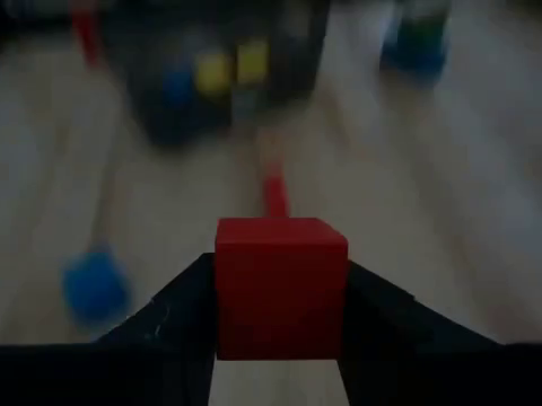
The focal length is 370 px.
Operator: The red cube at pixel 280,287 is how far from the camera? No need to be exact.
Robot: Maybe 8 cm.
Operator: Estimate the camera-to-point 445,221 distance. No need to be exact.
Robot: Roughly 28 cm from the viewpoint.
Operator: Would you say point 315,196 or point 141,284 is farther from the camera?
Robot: Looks like point 315,196.
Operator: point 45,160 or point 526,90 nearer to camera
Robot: Point 45,160 is nearer the lens.
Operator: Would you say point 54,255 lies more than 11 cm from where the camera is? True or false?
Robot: true
